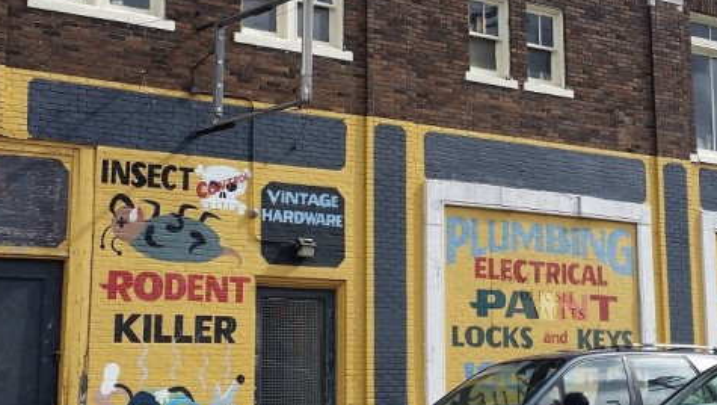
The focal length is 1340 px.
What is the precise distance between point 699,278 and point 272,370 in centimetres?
699

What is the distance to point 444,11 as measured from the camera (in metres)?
16.9

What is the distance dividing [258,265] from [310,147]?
1.56m

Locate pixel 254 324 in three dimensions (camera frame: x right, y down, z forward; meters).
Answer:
(-1.14, 1.33, 14.78)

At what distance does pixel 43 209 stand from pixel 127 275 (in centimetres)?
111

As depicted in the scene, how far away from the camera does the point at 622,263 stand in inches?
712

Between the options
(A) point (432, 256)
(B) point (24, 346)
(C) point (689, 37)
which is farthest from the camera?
(C) point (689, 37)

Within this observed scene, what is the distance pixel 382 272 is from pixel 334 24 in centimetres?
303

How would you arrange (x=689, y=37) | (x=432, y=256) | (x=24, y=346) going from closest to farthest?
(x=24, y=346)
(x=432, y=256)
(x=689, y=37)

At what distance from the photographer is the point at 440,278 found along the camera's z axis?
16170mm

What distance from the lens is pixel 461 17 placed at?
17004 millimetres

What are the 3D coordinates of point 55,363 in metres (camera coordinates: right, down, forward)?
(-3.05, 1.61, 13.59)

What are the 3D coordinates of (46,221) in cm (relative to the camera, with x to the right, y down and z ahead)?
(-317, 19, 1367)

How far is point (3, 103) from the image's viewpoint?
1346cm

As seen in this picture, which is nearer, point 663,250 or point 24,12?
point 24,12

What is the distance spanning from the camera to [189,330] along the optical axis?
1430 centimetres

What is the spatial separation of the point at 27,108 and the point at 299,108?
2.98 m

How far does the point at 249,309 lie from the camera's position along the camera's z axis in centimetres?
1473

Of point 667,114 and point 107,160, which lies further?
point 667,114

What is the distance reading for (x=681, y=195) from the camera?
18816mm

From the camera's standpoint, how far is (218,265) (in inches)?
574

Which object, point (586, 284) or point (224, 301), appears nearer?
point (224, 301)

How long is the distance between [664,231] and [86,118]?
8531mm
